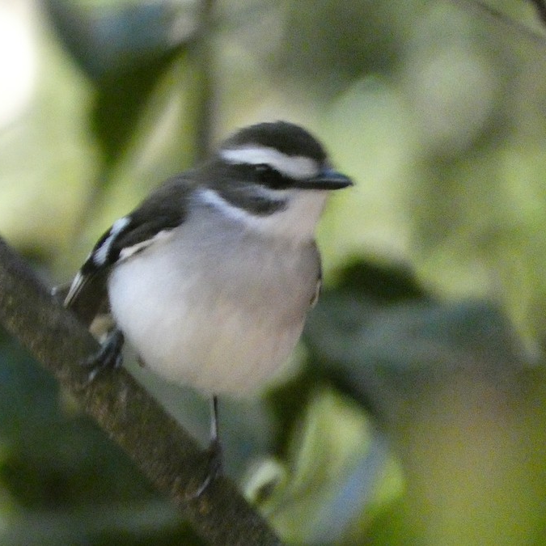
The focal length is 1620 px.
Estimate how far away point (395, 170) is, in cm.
53.5
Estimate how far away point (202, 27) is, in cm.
48.1
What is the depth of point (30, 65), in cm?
57.0
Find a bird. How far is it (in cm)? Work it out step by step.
Location: (215, 269)
Edge pixels: (93, 377), (308, 132)
Size in the image = √((308 − 93)² + (377 − 132)²) = 326 px
Physical size ≈ 7.8 cm
Depth = focal length × physical size ÷ size in the image = 1620 × 7.8 ÷ 326 = 38.8 cm
